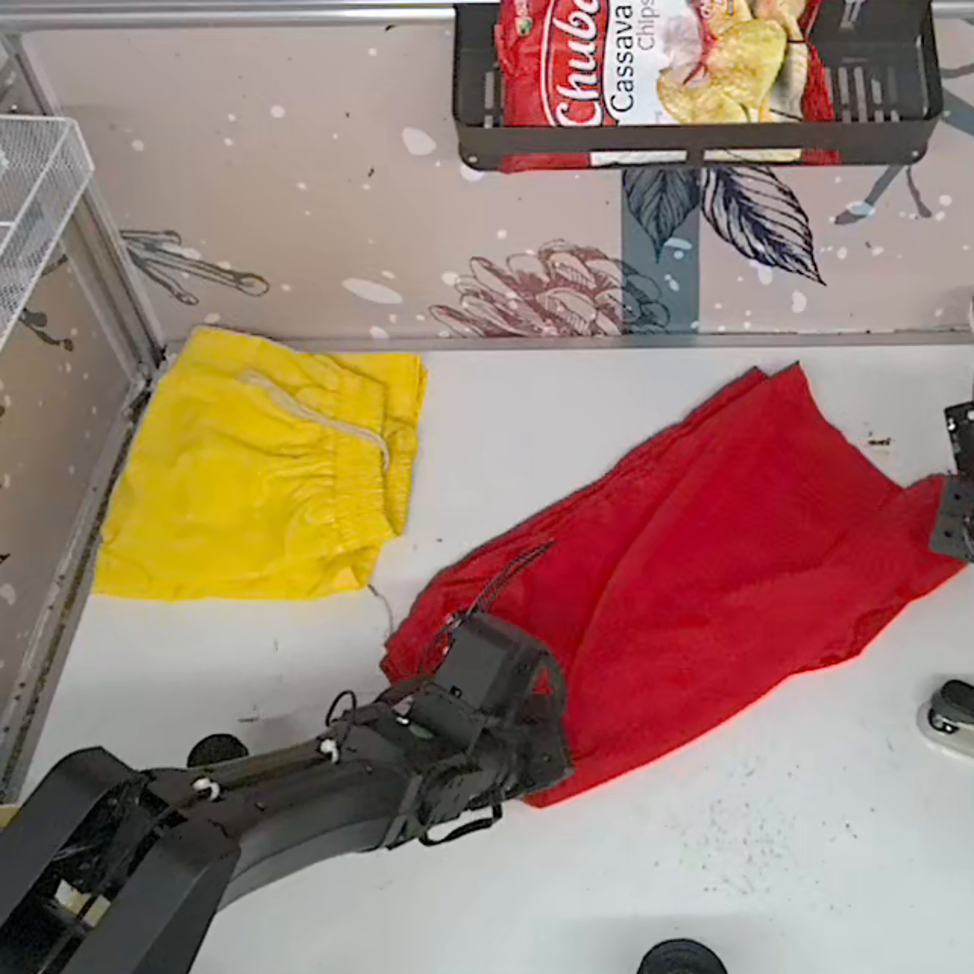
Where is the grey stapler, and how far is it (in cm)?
(959, 716), 90.2 cm
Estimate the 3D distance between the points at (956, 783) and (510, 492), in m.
0.49
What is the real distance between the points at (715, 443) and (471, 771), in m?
0.50
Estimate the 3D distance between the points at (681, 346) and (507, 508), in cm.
33.6
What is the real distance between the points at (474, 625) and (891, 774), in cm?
40.5
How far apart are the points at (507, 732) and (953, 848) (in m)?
0.38
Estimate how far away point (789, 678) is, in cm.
95.3
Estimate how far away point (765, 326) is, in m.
1.28
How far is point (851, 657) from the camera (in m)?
0.98
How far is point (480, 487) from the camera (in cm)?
110.8
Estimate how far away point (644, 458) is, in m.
1.13
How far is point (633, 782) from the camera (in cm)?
90.4
